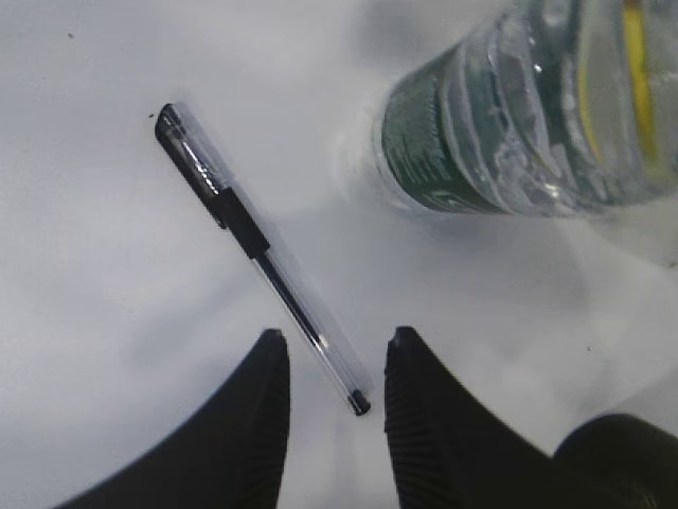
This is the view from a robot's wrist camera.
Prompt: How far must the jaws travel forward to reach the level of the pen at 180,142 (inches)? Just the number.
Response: 4.4

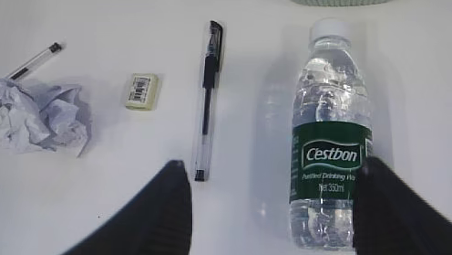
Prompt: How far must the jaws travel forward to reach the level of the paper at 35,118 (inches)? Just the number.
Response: 8.5

